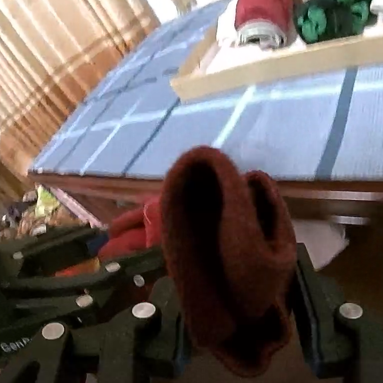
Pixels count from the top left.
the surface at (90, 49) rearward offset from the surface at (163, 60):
86.9 cm
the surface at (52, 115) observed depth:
170.3 cm
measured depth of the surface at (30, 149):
192.6 cm
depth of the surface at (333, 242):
28.5 cm
